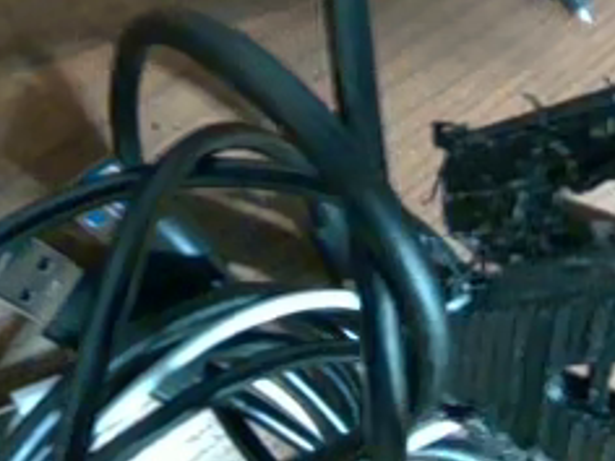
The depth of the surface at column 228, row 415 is 6.3 in.
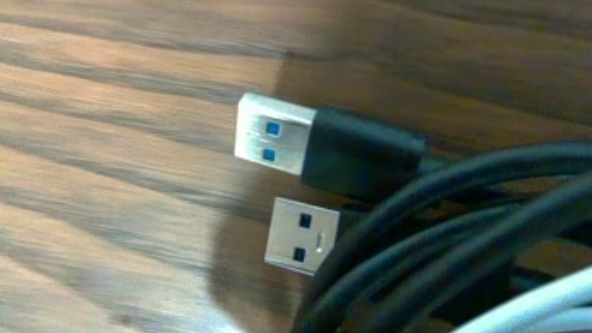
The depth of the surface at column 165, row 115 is 4.3 in.
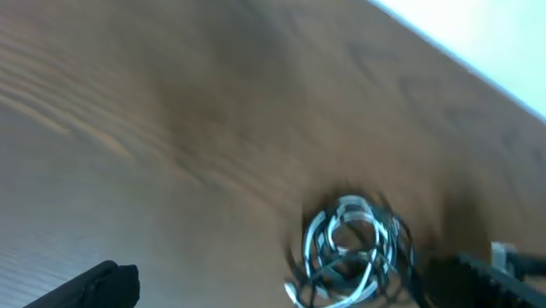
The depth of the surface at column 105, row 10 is 13.3 in.
